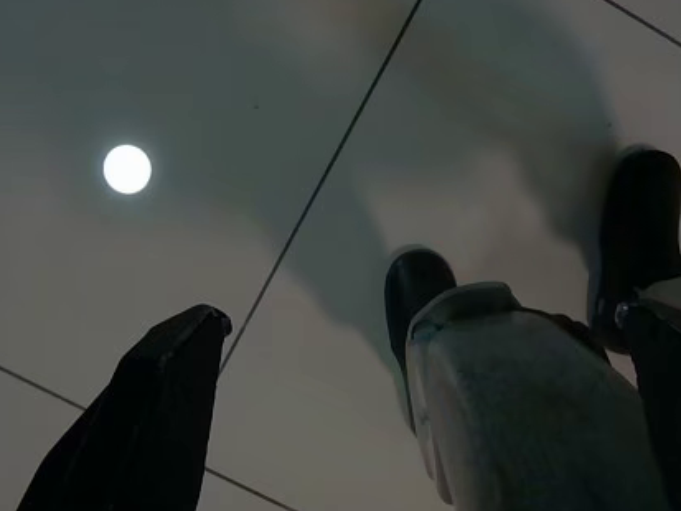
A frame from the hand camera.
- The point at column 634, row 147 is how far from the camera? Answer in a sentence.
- From the lens, the point at column 634, row 147 is about 634mm away.
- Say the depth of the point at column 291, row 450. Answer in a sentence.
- The range from the camera to the point at column 291, row 450 is 671mm.
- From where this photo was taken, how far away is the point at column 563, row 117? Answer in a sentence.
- The depth at the point at column 563, row 117 is 627mm.
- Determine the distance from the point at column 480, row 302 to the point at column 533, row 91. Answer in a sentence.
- The vector from the point at column 480, row 302 to the point at column 533, row 91 has a length of 387mm.
